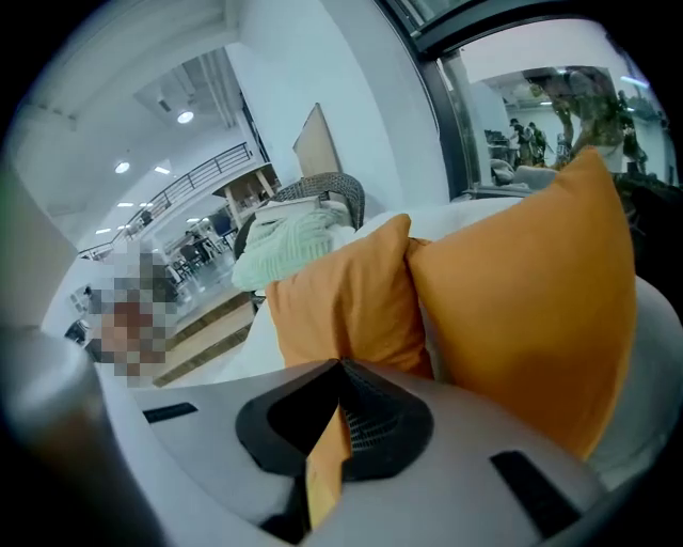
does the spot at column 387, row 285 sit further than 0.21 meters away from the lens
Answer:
No
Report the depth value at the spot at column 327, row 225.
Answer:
0.384 meters
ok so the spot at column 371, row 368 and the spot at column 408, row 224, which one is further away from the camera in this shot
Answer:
The spot at column 408, row 224
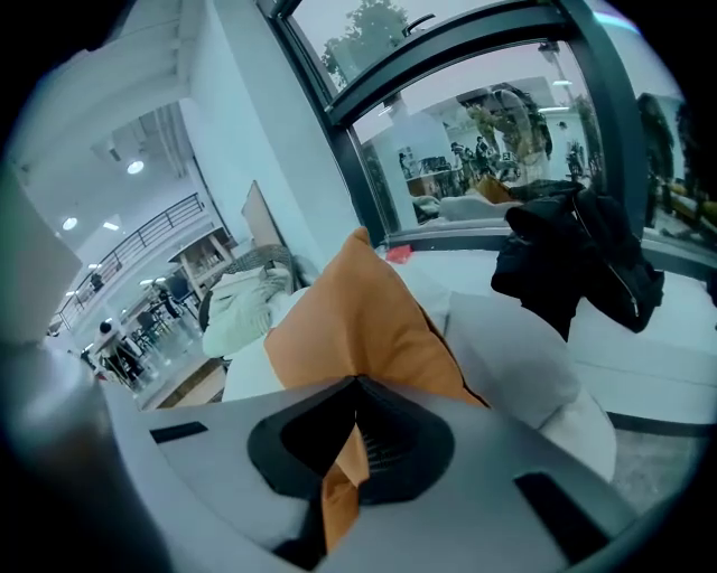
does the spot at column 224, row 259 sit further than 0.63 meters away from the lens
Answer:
Yes
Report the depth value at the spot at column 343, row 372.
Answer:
0.113 meters
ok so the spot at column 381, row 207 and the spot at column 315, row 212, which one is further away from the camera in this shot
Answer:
The spot at column 381, row 207
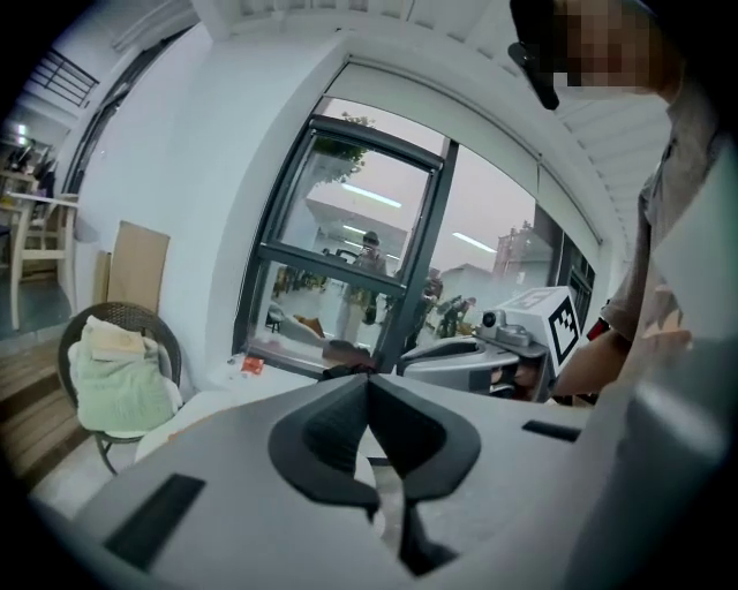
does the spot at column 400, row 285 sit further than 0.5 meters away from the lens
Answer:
Yes
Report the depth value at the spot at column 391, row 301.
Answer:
1.122 meters
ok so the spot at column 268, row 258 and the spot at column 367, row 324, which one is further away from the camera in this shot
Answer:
The spot at column 367, row 324
